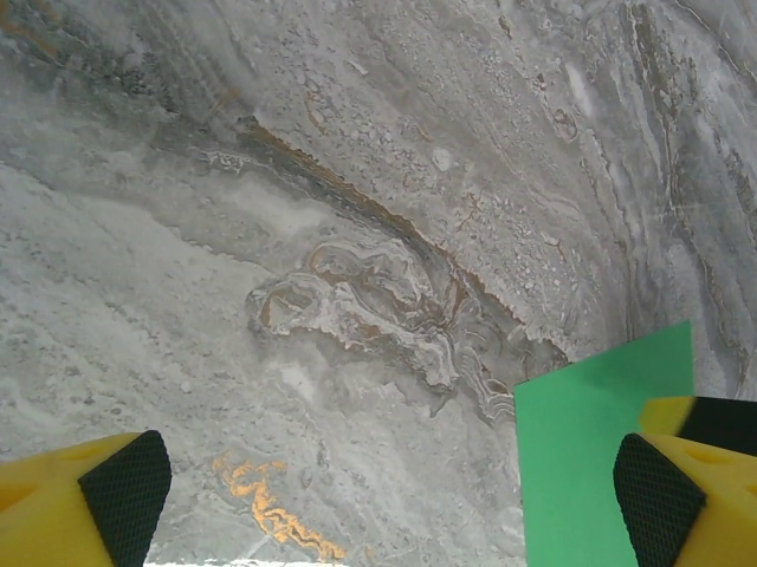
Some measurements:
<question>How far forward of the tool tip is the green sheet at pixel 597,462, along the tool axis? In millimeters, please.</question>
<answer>139 mm</answer>
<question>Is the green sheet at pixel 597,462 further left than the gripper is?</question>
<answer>no</answer>
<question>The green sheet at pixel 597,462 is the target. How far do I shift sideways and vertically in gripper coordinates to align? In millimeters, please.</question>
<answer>right by 127 mm, down by 148 mm</answer>
